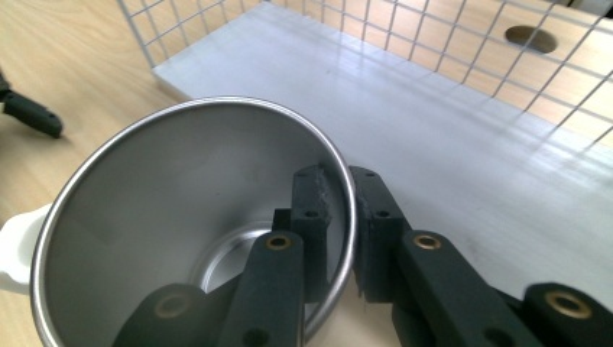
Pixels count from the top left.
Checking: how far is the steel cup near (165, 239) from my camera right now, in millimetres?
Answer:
It's 153 millimetres away.
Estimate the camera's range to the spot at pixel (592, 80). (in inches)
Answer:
11.1 inches.
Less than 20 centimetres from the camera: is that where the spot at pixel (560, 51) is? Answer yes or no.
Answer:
no
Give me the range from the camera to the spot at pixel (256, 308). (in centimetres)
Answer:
Its depth is about 5.2 centimetres.
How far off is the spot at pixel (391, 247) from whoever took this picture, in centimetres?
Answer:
I'd estimate 7.8 centimetres.
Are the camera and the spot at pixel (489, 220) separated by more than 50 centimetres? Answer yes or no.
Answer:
no
